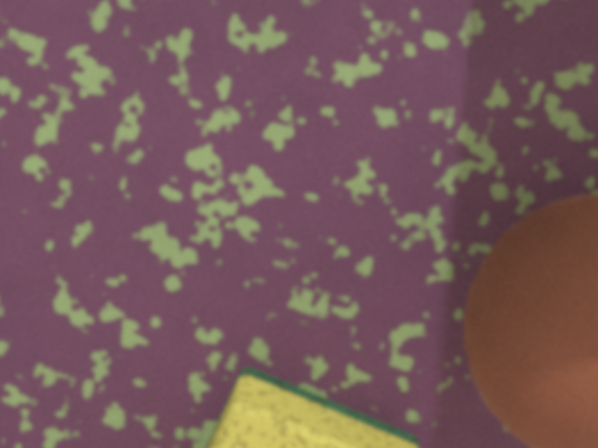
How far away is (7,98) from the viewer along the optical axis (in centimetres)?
32.2

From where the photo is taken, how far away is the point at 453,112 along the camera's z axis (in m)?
0.32

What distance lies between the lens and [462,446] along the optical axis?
343 millimetres

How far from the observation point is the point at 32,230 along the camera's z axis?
332 millimetres

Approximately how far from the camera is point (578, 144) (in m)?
0.32

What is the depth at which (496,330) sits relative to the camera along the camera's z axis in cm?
27.3
